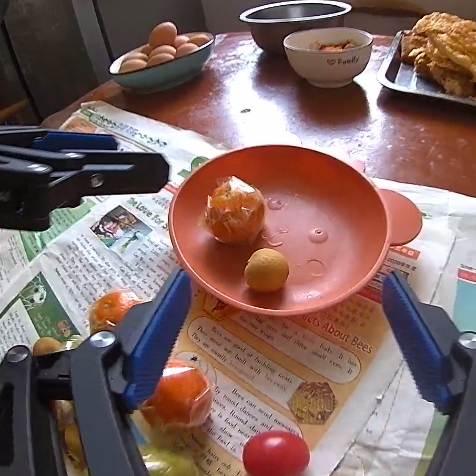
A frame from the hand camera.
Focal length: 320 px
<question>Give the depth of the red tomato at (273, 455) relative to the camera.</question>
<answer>4.1 inches.</answer>
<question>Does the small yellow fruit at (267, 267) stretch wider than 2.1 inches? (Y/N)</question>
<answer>N.</answer>
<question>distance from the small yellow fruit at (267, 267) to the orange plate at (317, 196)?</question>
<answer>3.3 inches.</answer>
